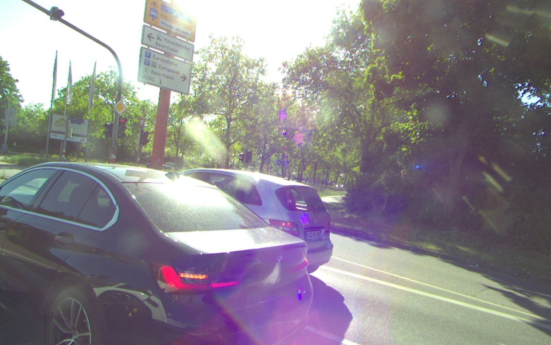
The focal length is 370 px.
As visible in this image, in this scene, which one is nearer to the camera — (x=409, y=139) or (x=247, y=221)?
(x=247, y=221)

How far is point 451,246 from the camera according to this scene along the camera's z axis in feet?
37.6

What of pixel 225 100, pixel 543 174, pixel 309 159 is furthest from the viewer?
pixel 225 100

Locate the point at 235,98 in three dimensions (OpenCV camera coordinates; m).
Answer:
(-3.58, -6.35, 33.26)

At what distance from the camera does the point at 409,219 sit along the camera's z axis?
48.2 ft

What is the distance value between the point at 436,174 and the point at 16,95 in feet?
211

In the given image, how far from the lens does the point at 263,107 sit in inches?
1306

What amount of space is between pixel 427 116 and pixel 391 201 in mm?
4221

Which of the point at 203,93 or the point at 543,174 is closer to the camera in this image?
the point at 543,174

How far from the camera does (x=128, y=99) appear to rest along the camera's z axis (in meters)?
41.7

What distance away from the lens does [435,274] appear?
7960 millimetres

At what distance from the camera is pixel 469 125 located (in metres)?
11.6

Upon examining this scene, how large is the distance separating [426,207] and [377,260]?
24.0ft

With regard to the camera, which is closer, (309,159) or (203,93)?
(309,159)

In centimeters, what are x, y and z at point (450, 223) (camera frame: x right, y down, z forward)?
(657, 183, 1344)

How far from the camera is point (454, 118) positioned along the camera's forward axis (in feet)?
38.1

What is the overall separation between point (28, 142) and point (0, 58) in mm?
12639

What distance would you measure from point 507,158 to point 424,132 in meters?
5.26

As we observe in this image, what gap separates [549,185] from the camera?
14.7 meters

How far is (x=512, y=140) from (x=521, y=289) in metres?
9.25

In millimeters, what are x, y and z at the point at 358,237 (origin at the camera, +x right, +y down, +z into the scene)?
(2931, 2185, 12688)

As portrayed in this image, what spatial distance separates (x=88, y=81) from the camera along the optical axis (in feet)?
132

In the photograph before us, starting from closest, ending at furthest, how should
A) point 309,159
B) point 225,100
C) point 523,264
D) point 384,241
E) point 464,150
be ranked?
point 523,264, point 384,241, point 464,150, point 309,159, point 225,100
